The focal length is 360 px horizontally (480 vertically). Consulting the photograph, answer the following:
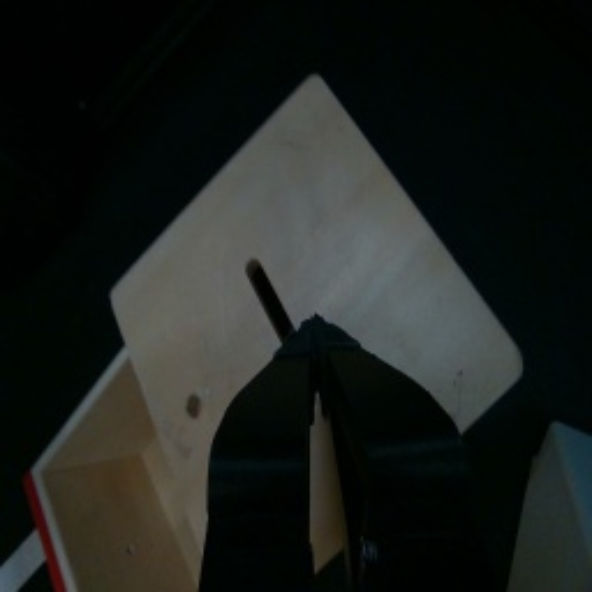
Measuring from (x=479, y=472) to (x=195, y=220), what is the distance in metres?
0.202

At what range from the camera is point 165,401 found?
0.182 m

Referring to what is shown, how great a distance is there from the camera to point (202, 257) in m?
0.193

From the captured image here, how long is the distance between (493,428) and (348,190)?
146 millimetres

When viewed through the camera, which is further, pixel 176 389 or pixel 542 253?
pixel 542 253

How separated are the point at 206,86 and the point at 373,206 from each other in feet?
0.846

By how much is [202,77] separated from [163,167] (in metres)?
0.081

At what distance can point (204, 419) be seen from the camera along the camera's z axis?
6.85 inches

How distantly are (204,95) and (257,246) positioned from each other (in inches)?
8.94

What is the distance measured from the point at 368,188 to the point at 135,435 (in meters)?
0.208

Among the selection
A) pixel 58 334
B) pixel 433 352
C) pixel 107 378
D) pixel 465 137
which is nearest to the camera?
pixel 433 352

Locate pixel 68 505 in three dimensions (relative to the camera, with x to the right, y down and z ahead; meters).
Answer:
(-0.139, 0.096, 0.217)

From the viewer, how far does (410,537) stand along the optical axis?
67 mm

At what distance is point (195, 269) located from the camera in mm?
193

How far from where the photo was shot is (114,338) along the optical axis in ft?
1.049

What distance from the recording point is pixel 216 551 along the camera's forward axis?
0.219 ft

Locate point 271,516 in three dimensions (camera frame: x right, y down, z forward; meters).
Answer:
(-0.005, 0.032, 0.070)

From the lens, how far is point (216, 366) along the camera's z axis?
17.8 centimetres

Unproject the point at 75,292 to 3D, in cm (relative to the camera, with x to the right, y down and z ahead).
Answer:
(-21.4, -0.1, 34.6)

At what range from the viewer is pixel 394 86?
30.0 centimetres

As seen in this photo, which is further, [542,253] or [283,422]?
[542,253]

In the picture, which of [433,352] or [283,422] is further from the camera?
[433,352]

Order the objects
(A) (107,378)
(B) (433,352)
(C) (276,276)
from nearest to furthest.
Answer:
1. (B) (433,352)
2. (C) (276,276)
3. (A) (107,378)
